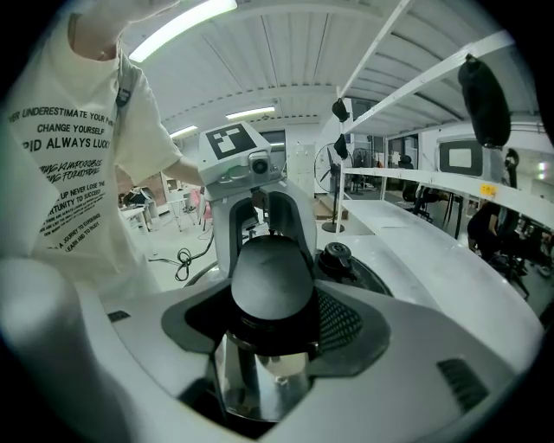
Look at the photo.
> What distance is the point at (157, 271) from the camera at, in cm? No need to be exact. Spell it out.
One hundred fifty centimetres
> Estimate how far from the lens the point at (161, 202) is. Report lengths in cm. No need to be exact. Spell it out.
Four hundred twenty-one centimetres
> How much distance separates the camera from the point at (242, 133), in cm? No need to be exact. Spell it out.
Fifteen centimetres
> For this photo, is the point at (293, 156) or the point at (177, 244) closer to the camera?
The point at (177, 244)
